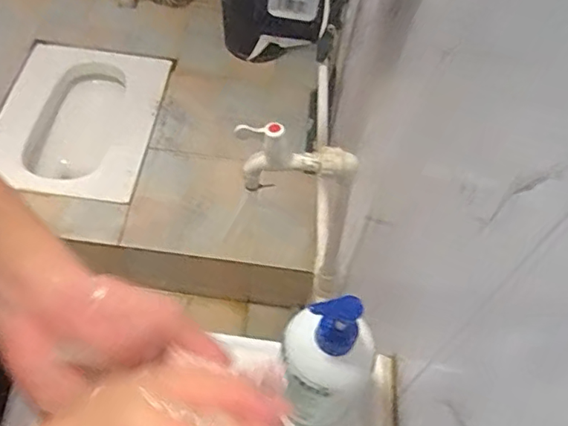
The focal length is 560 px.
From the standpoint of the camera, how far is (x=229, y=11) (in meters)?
1.605

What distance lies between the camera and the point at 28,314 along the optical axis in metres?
0.287

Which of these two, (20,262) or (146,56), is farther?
(146,56)

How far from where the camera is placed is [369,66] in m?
1.189

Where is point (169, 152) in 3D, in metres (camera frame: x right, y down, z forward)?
(-0.300, -0.159, 1.454)

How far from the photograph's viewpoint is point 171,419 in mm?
244

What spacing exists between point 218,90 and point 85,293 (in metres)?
1.413

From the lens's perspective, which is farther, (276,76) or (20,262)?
(276,76)

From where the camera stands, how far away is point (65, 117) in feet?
5.299

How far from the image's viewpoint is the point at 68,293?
28.9 centimetres

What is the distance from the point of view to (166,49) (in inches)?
63.81

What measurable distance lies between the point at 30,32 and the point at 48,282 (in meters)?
1.603

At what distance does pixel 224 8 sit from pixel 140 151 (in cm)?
49.5

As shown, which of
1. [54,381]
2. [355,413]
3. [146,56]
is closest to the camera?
[54,381]

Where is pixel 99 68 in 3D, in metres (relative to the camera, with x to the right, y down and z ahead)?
(-0.544, -0.428, 1.635)

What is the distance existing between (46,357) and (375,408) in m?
0.345

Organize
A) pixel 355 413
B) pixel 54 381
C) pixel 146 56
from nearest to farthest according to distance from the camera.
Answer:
pixel 54 381 → pixel 355 413 → pixel 146 56

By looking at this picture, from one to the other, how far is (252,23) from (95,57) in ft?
1.583

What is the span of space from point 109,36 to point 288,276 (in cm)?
91.6

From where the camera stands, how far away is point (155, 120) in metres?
1.509

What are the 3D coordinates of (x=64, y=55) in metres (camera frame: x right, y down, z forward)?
(-0.658, -0.472, 1.653)

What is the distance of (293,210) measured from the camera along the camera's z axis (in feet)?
4.343

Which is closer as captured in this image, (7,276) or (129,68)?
(7,276)
